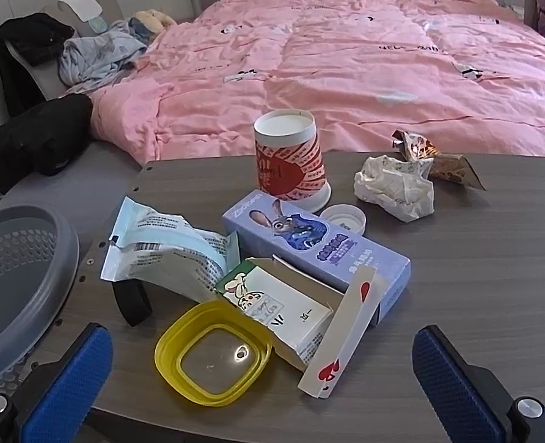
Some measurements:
Seen from the camera, which is farther off, the surface at (325, 360) or the surface at (79, 124)? Tell me briefly.
Answer:
the surface at (79, 124)
Distance of the surface at (3, 74) relative to the white pouch @ (165, 253)? Roughly is fine. Tell me briefly.
Answer:
Best guess: 65 inches.
Q: distance between the surface at (55, 440) and the surface at (194, 148)? Roughly is fine. Tell me briefly.
Answer:
Looks like 25 inches.
